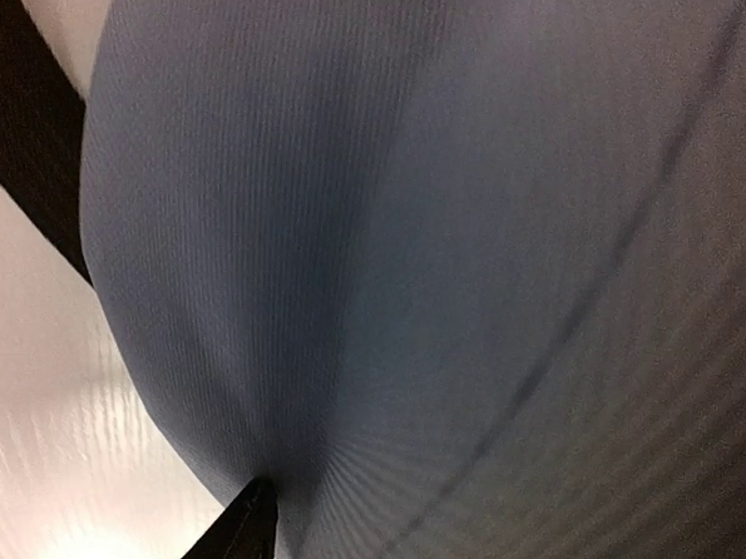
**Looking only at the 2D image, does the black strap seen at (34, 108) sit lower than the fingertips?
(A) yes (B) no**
(B)

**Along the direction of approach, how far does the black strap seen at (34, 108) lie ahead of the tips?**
0.4 inches

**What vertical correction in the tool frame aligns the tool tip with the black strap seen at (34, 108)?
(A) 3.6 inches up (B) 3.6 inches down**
(A)

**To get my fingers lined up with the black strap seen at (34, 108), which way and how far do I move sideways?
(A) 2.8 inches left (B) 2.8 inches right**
(A)

